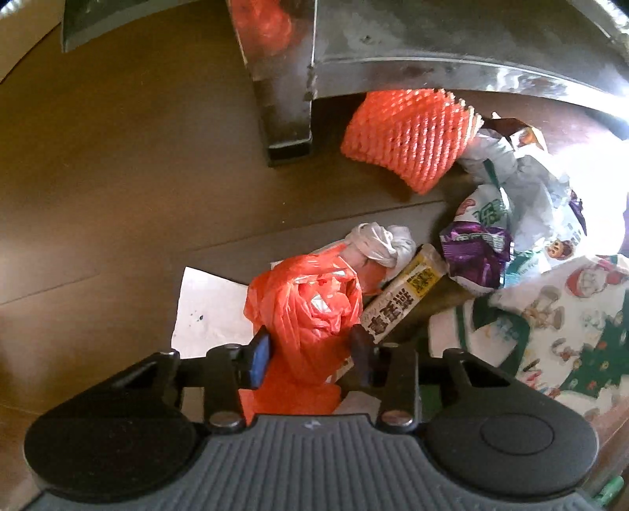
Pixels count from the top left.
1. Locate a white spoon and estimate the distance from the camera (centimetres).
not in view
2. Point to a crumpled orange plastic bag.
(310, 299)
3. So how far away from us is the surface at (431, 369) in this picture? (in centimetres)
8.5 cm
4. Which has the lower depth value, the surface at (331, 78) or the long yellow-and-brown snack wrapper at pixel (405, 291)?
the surface at (331, 78)
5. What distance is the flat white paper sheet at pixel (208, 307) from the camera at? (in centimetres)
19.2 cm
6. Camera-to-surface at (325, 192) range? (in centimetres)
20.2 cm
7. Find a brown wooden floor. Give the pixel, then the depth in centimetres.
(117, 177), 19.8 cm
